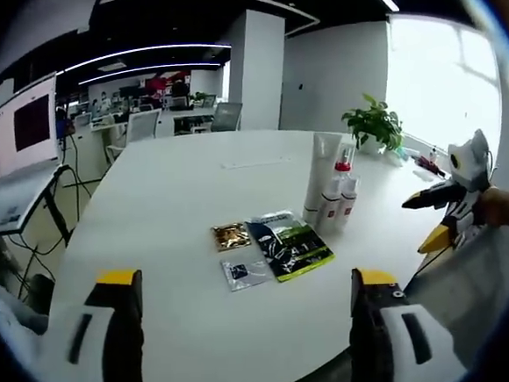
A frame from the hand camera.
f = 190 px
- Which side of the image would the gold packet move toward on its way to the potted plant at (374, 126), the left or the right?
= right
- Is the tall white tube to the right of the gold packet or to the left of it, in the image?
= right
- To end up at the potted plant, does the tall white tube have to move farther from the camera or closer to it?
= farther
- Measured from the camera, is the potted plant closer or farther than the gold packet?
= farther
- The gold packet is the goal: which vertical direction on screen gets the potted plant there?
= down
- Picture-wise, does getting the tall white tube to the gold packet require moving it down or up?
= down
